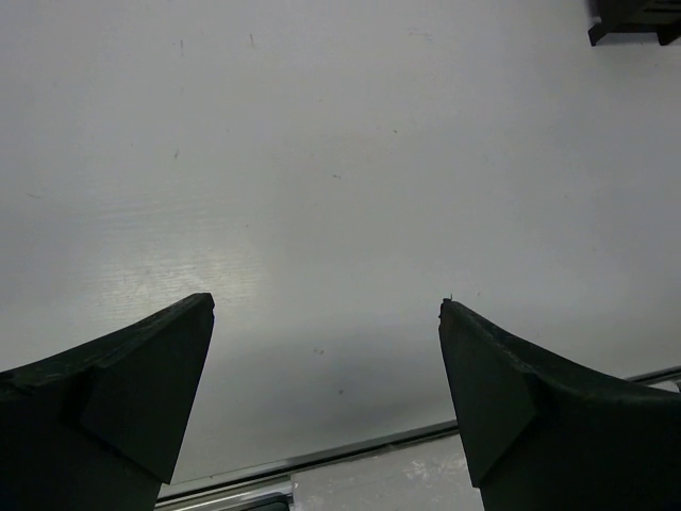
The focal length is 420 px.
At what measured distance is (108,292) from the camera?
33.4cm

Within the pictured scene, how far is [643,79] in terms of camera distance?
19.08 inches

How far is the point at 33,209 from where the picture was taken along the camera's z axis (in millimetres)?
331

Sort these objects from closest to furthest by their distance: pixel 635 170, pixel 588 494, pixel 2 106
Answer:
1. pixel 588 494
2. pixel 2 106
3. pixel 635 170

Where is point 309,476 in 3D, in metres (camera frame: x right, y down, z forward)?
(-0.026, 0.178, 0.342)

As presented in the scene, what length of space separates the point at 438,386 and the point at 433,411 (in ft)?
0.073

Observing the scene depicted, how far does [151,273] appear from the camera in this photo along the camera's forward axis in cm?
34.3

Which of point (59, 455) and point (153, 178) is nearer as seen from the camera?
point (59, 455)

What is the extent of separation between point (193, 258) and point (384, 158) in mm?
198

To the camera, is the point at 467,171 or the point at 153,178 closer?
the point at 153,178

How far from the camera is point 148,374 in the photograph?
0.334 ft

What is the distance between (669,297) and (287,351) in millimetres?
416

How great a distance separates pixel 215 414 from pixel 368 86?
330mm

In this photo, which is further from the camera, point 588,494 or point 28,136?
point 28,136

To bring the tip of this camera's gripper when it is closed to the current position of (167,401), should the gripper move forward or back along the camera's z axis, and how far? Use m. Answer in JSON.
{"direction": "back", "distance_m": 0.036}

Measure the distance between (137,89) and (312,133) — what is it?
0.156m

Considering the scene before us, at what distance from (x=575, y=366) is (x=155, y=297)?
32.6cm

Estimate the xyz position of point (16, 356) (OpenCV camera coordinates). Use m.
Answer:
(-0.247, 0.074, 0.315)

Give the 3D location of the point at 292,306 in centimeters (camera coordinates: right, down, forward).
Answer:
(-4.2, 4.0, 36.4)

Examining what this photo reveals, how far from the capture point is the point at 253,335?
353mm

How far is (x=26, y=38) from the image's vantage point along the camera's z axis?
347 millimetres

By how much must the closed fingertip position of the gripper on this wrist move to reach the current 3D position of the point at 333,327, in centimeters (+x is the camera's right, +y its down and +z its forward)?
(0.0, 4.3, 21.9)

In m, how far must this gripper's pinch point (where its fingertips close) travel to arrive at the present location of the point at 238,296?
0.221

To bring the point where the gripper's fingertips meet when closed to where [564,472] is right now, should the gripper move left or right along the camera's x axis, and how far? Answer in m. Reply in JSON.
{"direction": "right", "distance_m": 0.043}

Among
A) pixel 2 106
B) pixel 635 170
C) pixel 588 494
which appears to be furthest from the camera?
pixel 635 170

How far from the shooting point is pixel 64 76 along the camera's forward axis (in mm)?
350

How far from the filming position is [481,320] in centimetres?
11.6
